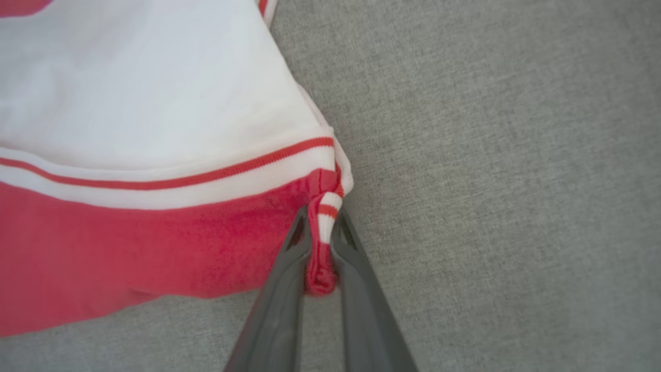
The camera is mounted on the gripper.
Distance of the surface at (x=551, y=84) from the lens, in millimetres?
~94 mm.
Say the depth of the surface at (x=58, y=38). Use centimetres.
~11.2 cm.
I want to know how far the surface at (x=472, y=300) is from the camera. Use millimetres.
~96 mm.
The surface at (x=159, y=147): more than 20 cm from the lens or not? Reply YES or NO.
NO.
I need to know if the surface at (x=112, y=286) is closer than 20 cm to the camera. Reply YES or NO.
YES.
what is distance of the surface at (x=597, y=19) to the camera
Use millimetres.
~94 mm.
